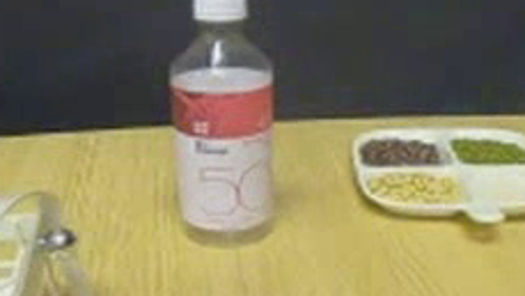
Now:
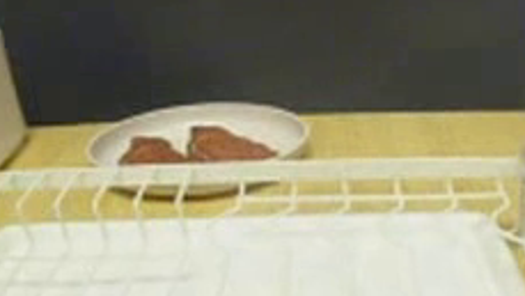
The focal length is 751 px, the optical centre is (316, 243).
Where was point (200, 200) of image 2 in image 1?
out of view
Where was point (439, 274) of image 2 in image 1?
out of view
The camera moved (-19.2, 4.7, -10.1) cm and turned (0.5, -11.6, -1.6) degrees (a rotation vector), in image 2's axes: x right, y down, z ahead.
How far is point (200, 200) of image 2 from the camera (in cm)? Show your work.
Match in image 1: out of view, so can't triangulate
Depth by eye: about 59.9 cm
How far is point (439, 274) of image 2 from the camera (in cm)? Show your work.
Match in image 1: out of view, so can't triangulate
Depth by eye: about 47.1 cm
